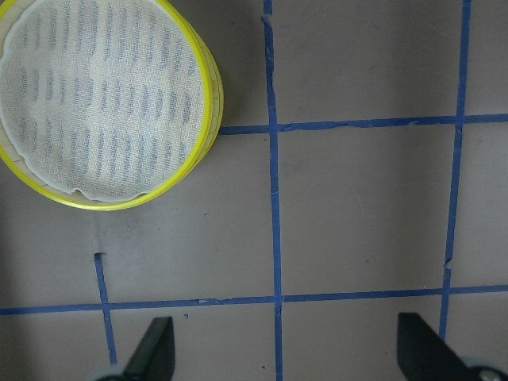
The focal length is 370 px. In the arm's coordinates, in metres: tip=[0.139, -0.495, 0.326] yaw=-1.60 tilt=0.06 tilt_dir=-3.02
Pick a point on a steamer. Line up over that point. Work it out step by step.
Steamer: at (208, 102)
Spot straight below the gripper: (264, 196)
Gap right in the picture ≈ -0.053 m
Gap up in the picture ≈ 0.111 m
Picture right, in the arm's axes = (cos(yaw), sin(yaw)) = (cos(-1.60), sin(-1.60)) = (-0.029, -1.000)
Picture up, in the arm's axes = (-sin(yaw), cos(yaw)) = (1.000, -0.029)
Move = gap right × picture right + gap up × picture up = -0.053 × (-0.029, -1.000) + 0.111 × (1.000, -0.029) = (0.113, 0.050) m
New position = tip + move = (0.139, -0.495) + (0.113, 0.050) = (0.252, -0.445) m
Length of the move = √(0.113² + 0.050²) = 0.124 m
Lined up before the move (within 0.02 m)? 0.124 ≥ 0.02, so no
